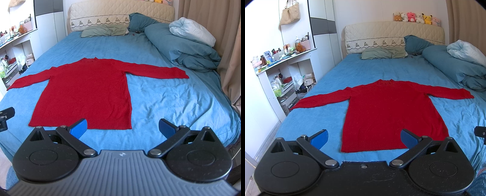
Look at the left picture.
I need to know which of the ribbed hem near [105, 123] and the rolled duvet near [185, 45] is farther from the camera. The rolled duvet
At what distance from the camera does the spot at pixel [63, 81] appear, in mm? About 576 millimetres
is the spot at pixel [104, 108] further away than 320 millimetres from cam Yes
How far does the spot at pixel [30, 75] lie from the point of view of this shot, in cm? About 63.5 centimetres
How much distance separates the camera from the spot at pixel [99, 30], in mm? About 1356 millimetres
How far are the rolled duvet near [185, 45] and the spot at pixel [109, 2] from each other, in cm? About 143.4 centimetres
